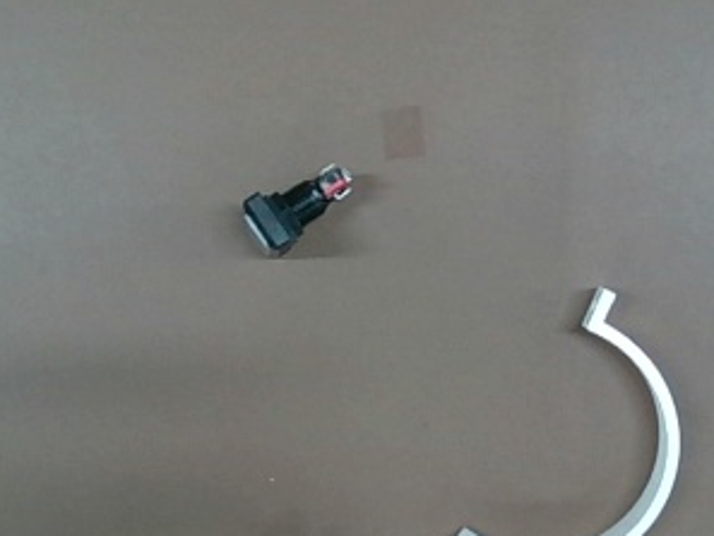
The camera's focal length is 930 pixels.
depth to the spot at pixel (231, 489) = 22.4 inches.
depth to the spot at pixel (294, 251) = 22.0 inches.
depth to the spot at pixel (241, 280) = 22.2 inches.
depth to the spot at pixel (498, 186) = 21.5 inches.
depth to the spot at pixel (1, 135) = 22.6 inches.
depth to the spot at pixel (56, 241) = 22.6 inches.
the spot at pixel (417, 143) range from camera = 21.6 inches.
